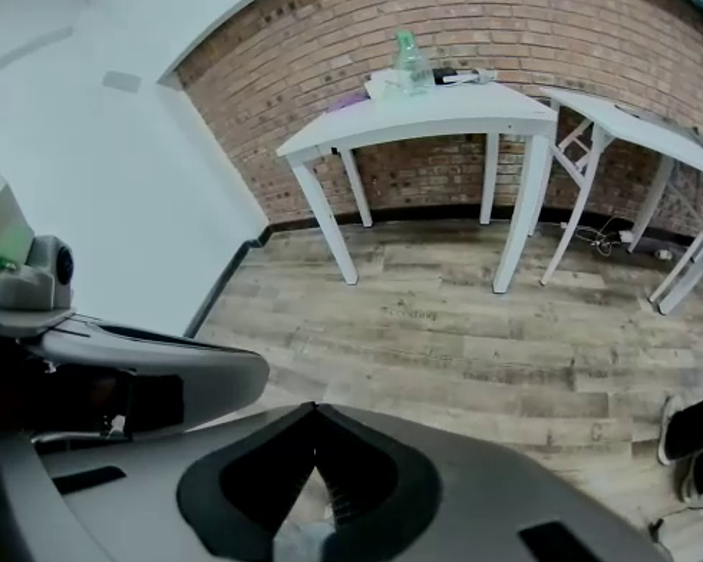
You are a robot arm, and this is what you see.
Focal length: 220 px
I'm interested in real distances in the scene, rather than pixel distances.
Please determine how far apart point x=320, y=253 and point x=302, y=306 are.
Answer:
41.4 centimetres.
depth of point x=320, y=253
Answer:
141.6 centimetres.
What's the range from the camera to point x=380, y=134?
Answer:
55.3 centimetres.
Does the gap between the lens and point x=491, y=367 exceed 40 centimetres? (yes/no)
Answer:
Yes.
